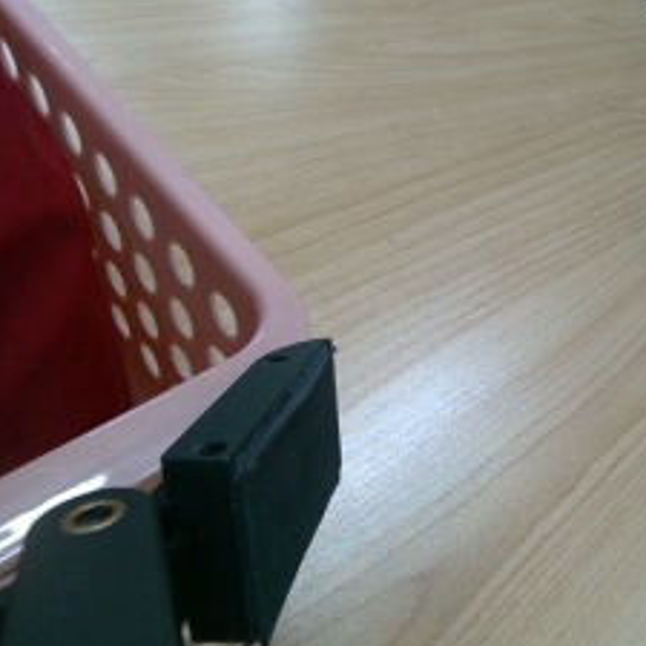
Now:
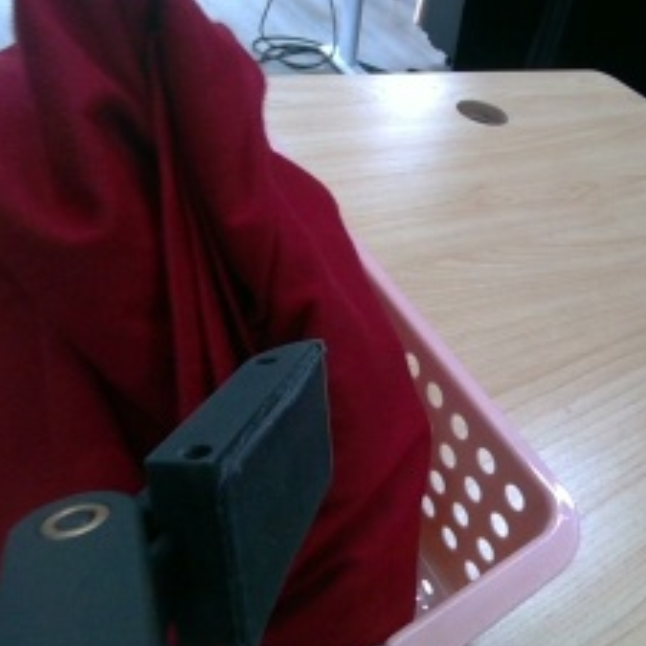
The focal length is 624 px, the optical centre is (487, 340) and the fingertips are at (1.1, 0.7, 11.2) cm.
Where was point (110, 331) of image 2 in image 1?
out of view
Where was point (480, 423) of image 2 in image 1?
[171, 212]
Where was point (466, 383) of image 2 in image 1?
[153, 161]
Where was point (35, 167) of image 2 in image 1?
out of view
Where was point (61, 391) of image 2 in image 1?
out of view
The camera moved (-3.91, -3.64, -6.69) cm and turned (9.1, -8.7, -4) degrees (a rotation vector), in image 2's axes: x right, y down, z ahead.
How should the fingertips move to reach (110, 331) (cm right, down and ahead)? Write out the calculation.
Same point in image 1: out of view, so can't triangulate
Estimated depth ≈ 12.5 cm
Right of the camera = (x - centre x) · depth / focal length = (110 - 487) · 12.5 / 624 = -7.6 cm
Down from the camera = (y - centre y) · depth / focal length = (331 - 340) · 12.5 / 624 = -0.2 cm
Offset = (right, down, depth) - fingertips = (-7.6, -0.2, 12.5) - (1.1, 0.7, 11.2) = (-8.7, -0.9, 1.3) cm
Would closing now pinch that exact spot? no
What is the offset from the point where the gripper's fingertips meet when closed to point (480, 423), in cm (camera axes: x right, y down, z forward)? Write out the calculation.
Same point in image 1: (171, 212)
Lens distortion: small
With the camera's turn undone = (171, 212) rotated by (-9.1, 8.7, 4) degrees = (293, 301)
Shift in x = 293 - 480 = -187 px
Pixels from centre = 293 - 487 = -194 px
Depth = (focal length · move right - pixels from centre · move ahead) / shift = (624 · (-3.91) - (-194) · (-6.69)) / (-187) = (-2439.84 - 1297.86) / (-187) = -3737.7 / (-187) = 20.0 cm
Right of the camera = (x - centre x) · depth / focal length = (480 - 487) · 20.0 / 624 = -0.2 cm
Down from the camera = (y - centre y) · depth / focal length = (423 - 340) · 20.0 / 624 = 2.7 cm
Offset = (right, down, depth) - fingertips = (-0.2, 2.7, 20.0) - (1.1, 0.7, 11.2) = (-1.3, 2.0, 8.8) cm
Would closing now pinch that exact spot? no
